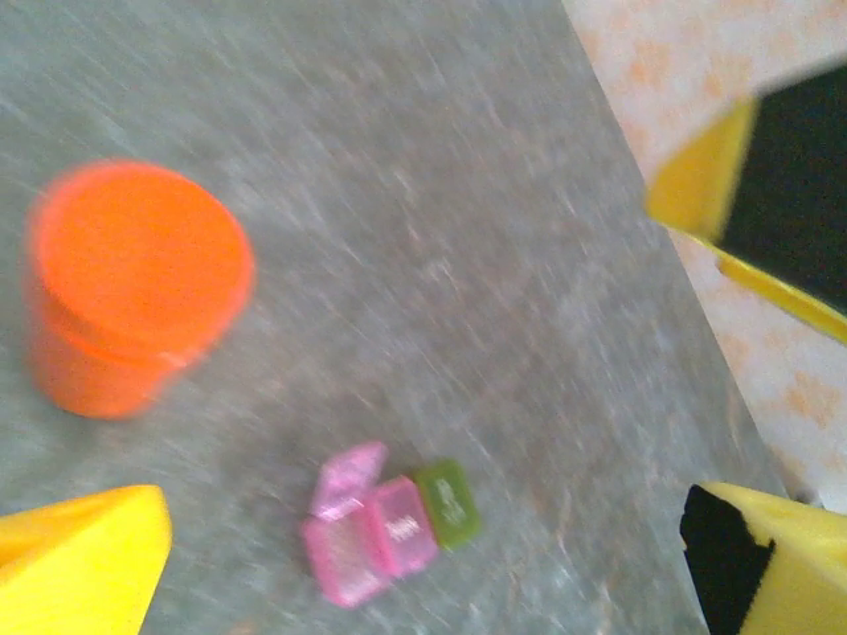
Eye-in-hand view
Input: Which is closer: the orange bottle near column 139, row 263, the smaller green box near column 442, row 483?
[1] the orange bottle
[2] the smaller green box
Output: [1]
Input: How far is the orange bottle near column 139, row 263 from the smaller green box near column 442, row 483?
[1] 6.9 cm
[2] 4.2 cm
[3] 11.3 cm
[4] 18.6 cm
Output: [4]
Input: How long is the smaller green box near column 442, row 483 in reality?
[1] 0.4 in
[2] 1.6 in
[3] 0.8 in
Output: [2]
